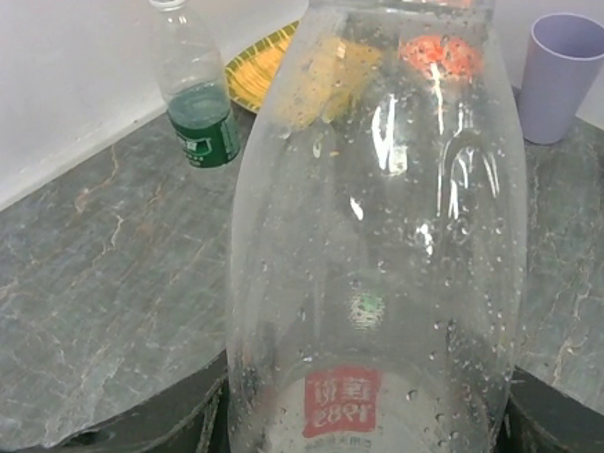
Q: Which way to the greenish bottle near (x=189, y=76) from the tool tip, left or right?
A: Left
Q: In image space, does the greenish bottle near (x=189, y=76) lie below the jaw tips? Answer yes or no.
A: No
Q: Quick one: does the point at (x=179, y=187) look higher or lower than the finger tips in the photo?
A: Higher
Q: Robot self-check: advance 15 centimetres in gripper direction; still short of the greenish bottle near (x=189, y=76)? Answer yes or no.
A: Yes
